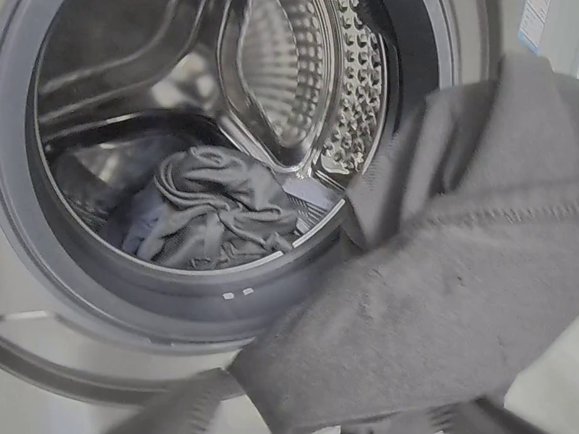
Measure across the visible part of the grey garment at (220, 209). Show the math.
True span ≈ 16.0 cm
Edge pixels: (161, 203), (297, 219)
Apparent span = √((297 - 161)² + (219 - 203)²) = 137 px
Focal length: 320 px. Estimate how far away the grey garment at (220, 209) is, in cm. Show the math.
Depth = focal length × true span / apparent span = 320 × 16.0 / 137 = 37.4 cm
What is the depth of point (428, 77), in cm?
25.5
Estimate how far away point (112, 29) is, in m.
0.33
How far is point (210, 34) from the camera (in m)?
0.39
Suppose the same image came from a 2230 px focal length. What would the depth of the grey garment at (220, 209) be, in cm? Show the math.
Depth = focal length × true span / apparent span = 2230 × 16.0 / 137 = 260.4 cm
